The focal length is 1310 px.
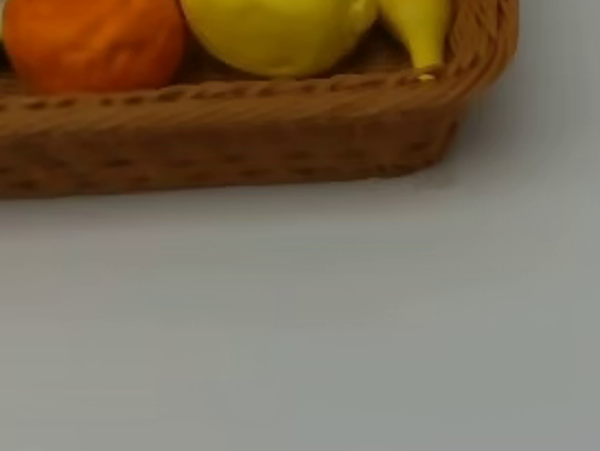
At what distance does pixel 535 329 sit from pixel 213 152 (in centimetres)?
14.8

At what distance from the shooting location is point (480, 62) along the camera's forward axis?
0.50 meters

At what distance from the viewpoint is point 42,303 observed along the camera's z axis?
0.54 meters

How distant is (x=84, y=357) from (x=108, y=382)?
0.02 meters

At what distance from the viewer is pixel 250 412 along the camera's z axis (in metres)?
0.48

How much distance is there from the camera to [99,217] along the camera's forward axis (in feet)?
1.86

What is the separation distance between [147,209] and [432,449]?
180 millimetres

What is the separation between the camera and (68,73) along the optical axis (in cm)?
55.8

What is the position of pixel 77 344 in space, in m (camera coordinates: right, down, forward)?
(-0.085, 0.046, 0.517)

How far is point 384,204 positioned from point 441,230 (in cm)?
3.0

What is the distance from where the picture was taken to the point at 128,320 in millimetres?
522

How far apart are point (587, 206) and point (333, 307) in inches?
4.42

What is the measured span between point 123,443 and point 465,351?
12.8 cm

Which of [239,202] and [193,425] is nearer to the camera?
[193,425]

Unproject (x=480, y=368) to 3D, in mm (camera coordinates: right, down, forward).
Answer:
(66, 52, 475)

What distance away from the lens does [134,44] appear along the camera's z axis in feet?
1.84

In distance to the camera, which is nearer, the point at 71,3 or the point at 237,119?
the point at 237,119

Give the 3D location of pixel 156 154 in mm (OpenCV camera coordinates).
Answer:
(-57, -28, 538)

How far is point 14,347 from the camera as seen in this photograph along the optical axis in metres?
0.52

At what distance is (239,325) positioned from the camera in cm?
51.1
